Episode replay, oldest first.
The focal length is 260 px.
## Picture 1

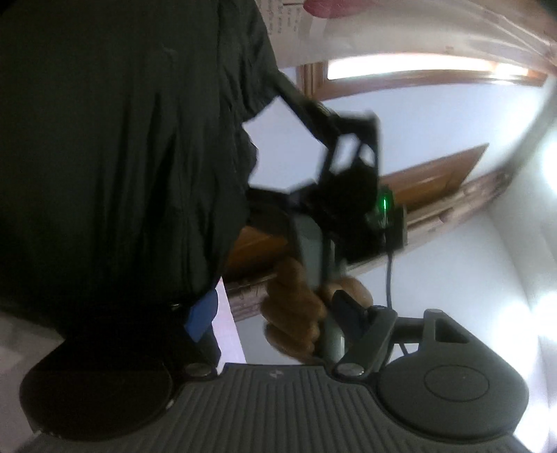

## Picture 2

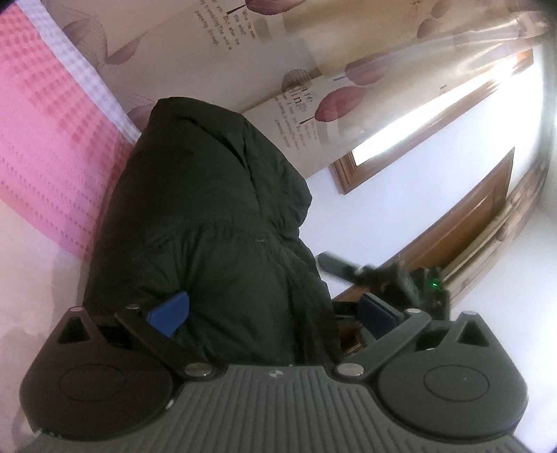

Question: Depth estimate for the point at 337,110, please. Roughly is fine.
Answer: 53 cm

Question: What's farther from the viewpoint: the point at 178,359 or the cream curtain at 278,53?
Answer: The cream curtain at 278,53

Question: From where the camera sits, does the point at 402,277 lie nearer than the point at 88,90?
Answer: Yes

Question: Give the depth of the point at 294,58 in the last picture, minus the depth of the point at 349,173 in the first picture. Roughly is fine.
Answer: 25 cm

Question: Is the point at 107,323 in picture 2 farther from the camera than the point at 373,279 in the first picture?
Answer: No

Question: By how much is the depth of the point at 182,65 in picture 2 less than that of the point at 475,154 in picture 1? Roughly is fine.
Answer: 71 cm

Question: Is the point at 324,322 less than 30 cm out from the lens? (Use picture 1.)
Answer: Yes

